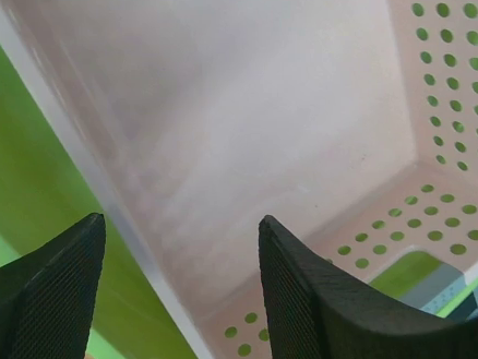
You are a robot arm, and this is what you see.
> Should the hand be moved left or right to match up with the large container located at (275, 57)?
right
> Find the depth of the large container located at (275, 57). Roughly is fine.
roughly 26 cm
